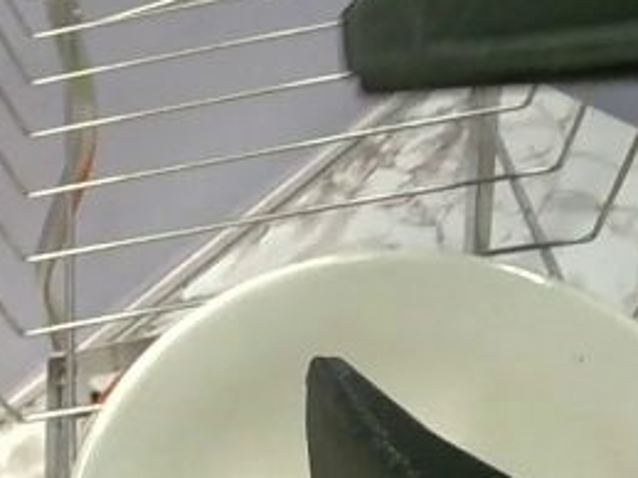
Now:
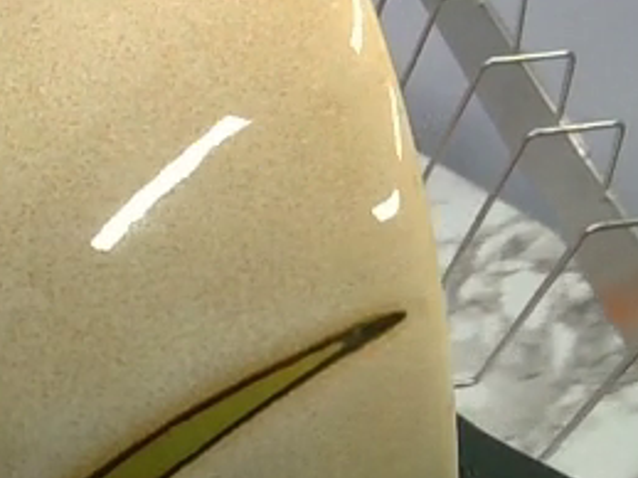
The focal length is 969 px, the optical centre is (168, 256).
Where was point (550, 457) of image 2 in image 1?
out of view
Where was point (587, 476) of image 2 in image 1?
out of view
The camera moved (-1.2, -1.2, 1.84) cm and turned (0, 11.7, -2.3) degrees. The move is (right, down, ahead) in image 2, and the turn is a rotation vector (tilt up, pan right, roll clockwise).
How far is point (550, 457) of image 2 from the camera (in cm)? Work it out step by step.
Same point in image 1: out of view, so can't triangulate
Depth by eye ≈ 60.9 cm
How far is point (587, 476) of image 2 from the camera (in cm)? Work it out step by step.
Same point in image 1: out of view, so can't triangulate
Depth by eye ≈ 60.1 cm
